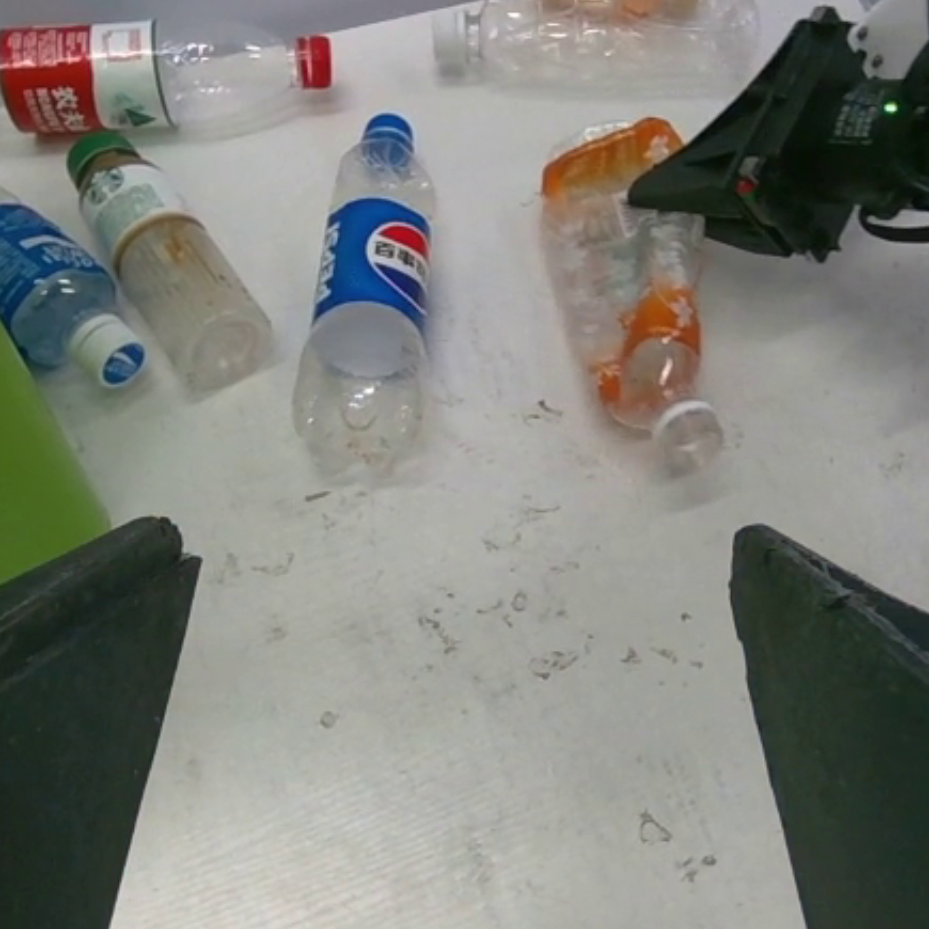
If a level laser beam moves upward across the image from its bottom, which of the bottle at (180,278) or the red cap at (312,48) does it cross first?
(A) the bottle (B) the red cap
A
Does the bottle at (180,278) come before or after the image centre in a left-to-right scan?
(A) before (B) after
A
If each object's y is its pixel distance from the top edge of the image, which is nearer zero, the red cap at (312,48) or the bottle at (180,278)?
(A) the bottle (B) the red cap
B
